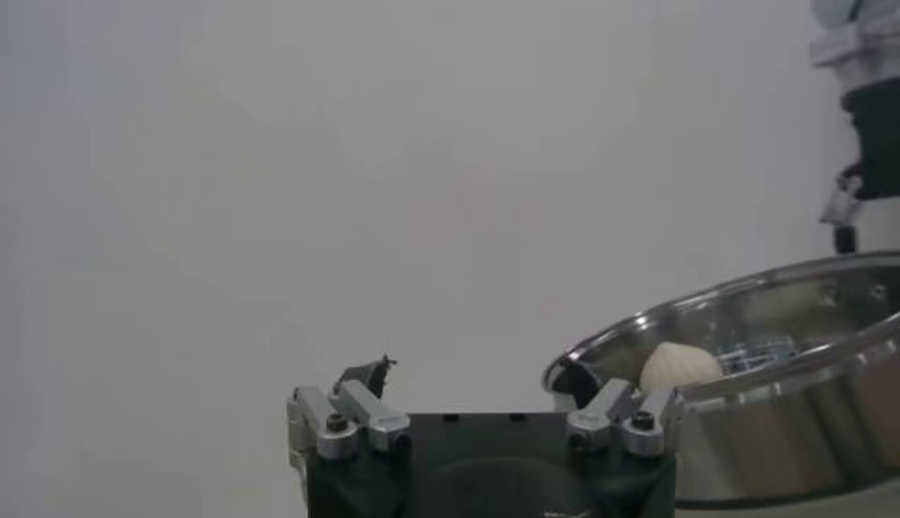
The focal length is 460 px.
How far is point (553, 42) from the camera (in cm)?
76.9
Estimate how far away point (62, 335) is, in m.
0.581
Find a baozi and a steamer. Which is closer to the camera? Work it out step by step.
Baozi: pixel (681, 368), depth ≈ 41.6 cm
Steamer: pixel (760, 394), depth ≈ 24.2 cm
Compare the depths: 24.2 < 41.6
Closer to the camera: steamer
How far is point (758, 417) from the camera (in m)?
0.242
